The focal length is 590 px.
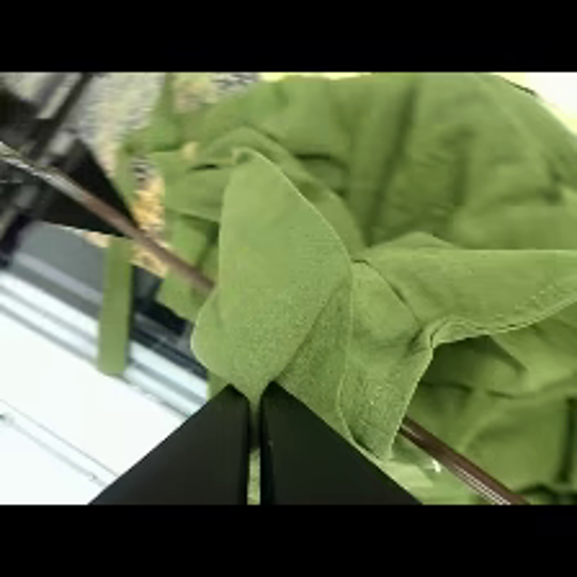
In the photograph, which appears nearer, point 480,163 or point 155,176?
point 480,163

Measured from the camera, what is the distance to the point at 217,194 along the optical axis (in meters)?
0.455

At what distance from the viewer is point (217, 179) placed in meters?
0.456

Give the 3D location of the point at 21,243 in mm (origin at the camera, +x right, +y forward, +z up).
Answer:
(-242, 627, 82)

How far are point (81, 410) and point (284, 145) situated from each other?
33.5 cm

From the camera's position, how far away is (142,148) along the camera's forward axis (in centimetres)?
54.5

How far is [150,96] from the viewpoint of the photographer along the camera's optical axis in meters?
0.546

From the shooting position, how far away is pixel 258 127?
467 mm

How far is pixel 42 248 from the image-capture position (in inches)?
24.24

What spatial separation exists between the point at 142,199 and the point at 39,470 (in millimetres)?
299

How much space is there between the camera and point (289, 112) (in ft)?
1.505

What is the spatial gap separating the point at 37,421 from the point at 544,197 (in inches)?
19.82

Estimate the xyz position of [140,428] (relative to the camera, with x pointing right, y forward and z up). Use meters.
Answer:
(-0.108, 0.578, -0.107)

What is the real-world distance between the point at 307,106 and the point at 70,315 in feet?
1.056

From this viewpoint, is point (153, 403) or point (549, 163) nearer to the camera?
point (549, 163)

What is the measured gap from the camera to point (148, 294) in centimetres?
57.7

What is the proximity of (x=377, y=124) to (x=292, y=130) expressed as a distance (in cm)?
6.4

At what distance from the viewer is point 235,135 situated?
465 mm

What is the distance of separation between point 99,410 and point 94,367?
0.045 m

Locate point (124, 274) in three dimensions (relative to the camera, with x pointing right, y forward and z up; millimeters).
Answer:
(-123, 580, 45)

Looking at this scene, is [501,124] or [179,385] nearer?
[501,124]
